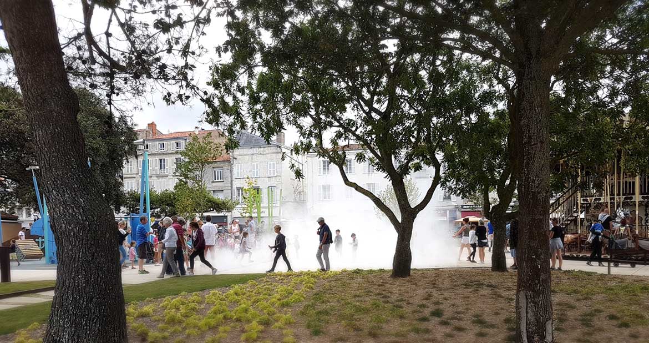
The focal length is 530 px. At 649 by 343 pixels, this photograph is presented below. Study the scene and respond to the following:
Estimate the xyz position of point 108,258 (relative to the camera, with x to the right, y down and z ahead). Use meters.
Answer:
(-2.53, 1.02, 6.24)

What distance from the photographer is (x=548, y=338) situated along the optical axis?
624cm

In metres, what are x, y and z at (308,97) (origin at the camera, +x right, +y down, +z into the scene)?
(-0.39, -1.78, 12.79)

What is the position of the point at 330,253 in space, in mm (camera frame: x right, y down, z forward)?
(332, 4287, 27625)

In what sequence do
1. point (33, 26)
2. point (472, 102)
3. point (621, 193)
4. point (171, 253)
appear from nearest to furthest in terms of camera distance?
point (33, 26) → point (472, 102) → point (171, 253) → point (621, 193)

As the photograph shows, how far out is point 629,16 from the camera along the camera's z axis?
948cm

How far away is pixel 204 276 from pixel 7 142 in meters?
25.9

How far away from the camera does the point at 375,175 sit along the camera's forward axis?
59.7m

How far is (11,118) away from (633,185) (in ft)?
115

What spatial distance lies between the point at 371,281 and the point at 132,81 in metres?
6.85

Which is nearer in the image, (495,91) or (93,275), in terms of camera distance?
(93,275)

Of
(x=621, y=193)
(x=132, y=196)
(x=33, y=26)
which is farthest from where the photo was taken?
(x=132, y=196)

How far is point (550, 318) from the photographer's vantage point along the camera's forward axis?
6328mm

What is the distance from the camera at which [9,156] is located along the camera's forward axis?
34.3m

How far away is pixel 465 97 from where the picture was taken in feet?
38.0

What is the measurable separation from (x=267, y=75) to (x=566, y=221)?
1758 cm

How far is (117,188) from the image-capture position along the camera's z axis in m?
38.1

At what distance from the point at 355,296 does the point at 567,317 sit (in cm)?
380

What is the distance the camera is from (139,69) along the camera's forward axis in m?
9.86

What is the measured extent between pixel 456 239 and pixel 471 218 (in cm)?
411

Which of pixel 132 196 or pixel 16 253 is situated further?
pixel 132 196

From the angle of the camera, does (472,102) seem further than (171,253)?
No

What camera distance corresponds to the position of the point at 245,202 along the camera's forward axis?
49.1m
